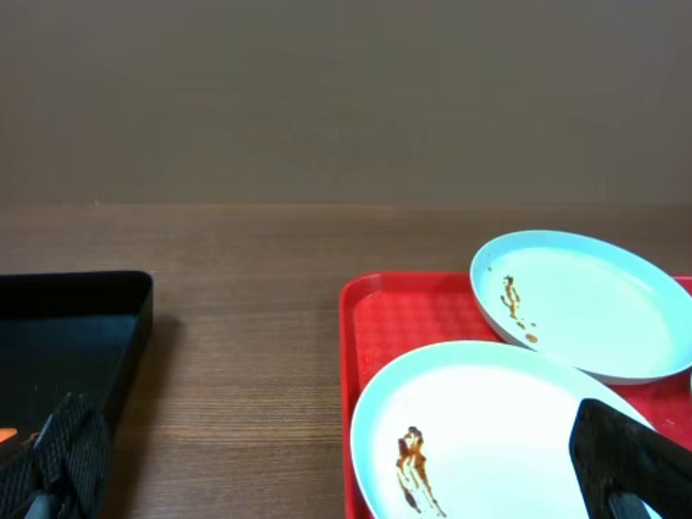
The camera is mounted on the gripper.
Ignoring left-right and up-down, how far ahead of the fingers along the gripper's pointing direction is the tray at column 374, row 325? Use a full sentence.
The remaining forward travel before the fingers are even with the tray at column 374, row 325 is 0.259 m.

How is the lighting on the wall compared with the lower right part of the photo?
Dimmer on the wall

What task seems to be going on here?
Clearing or sorting dirty dishes

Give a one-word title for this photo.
Dishes

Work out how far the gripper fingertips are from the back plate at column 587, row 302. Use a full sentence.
The separation between the fingertips and the back plate at column 587, row 302 measures 0.390 m.

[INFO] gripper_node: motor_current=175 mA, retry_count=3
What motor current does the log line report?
175 mA

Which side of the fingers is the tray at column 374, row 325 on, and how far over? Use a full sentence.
The left/right displacement of the tray at column 374, row 325 relative to the tool tip is 0.029 m right.

